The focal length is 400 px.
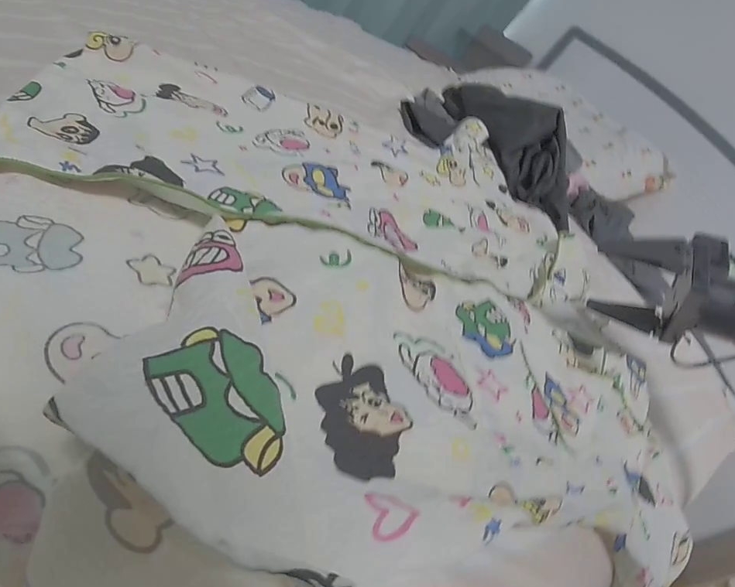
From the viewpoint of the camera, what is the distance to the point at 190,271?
6.46 inches

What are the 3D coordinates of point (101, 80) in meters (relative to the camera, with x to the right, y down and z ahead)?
(-0.193, -0.177, 0.262)

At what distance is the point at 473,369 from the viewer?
0.783ft

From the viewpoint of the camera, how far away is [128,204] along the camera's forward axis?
190 millimetres

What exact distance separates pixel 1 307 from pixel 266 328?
0.351ft

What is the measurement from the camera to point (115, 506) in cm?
8.7

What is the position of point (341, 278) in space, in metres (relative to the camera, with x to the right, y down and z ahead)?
(-0.014, -0.008, 0.220)

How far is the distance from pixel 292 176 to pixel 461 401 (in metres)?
0.196

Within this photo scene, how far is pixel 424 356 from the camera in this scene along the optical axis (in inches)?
8.68

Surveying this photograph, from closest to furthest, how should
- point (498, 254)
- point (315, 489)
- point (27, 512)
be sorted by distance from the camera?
1. point (27, 512)
2. point (315, 489)
3. point (498, 254)

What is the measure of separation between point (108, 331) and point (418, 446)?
0.139 metres

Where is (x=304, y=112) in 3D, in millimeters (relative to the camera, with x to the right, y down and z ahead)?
(-56, -178, 386)

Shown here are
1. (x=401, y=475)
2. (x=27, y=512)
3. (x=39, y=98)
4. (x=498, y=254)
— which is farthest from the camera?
(x=498, y=254)

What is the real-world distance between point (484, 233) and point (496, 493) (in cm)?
27.8

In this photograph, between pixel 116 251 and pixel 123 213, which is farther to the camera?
pixel 123 213

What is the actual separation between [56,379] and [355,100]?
20.39 inches

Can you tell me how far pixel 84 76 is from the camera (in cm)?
25.6

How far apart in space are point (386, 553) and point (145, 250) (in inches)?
6.54

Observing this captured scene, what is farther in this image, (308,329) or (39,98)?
(39,98)

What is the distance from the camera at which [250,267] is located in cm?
19.1

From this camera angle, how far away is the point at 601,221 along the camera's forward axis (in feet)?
2.652

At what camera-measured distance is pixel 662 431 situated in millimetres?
393

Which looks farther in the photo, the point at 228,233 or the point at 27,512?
the point at 228,233
